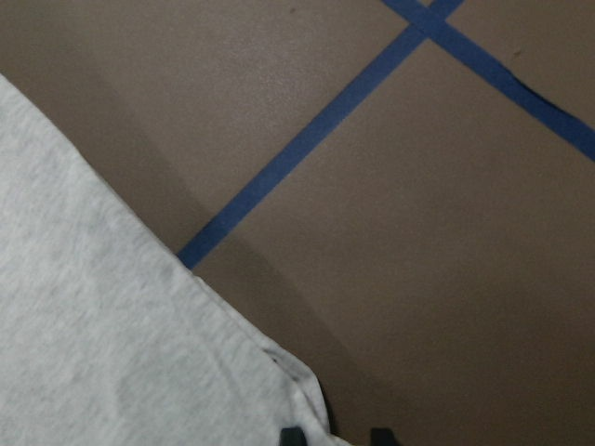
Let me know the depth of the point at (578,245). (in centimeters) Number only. 15.7
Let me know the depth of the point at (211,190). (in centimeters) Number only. 19.0
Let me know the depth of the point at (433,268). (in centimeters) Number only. 16.5
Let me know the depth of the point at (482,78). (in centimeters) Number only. 17.7
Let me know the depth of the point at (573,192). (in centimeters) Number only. 16.1
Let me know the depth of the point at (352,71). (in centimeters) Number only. 18.9
